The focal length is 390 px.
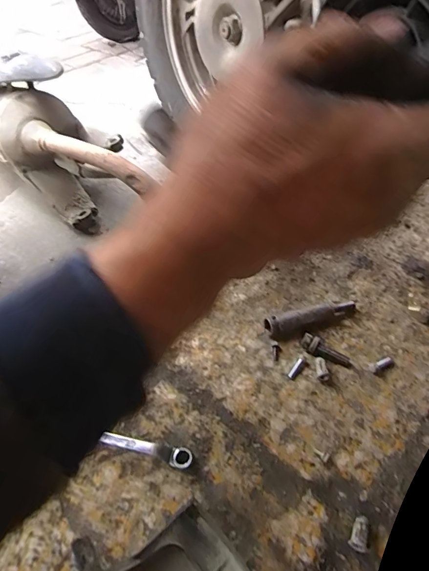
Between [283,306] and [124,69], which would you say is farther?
[124,69]

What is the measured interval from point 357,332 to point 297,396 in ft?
0.388

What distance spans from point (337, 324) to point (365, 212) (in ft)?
1.150

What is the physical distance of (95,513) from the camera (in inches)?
12.45

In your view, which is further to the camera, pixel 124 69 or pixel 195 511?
pixel 124 69

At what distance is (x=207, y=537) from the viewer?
0.956ft

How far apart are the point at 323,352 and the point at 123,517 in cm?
24.8

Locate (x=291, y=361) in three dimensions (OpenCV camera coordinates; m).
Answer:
(0.084, 0.083, 0.425)

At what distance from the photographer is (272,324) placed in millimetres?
434

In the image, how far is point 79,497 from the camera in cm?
32.4

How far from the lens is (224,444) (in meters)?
0.360

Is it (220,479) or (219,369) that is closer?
(220,479)

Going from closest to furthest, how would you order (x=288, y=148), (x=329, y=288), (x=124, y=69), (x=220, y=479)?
(x=288, y=148) < (x=220, y=479) < (x=329, y=288) < (x=124, y=69)

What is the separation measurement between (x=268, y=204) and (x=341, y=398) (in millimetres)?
326

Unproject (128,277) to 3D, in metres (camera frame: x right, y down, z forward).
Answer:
(-0.028, -0.003, 0.126)

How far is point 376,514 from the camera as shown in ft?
1.075

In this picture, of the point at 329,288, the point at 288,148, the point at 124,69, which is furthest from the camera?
the point at 124,69

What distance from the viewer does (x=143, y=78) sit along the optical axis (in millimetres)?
1578

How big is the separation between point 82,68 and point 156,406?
1.574m

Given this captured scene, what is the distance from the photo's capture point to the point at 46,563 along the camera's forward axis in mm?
291

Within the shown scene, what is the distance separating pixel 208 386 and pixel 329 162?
0.315 m

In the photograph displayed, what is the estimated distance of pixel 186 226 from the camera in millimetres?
129

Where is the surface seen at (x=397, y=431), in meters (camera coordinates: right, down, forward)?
(0.177, 0.141, 0.377)
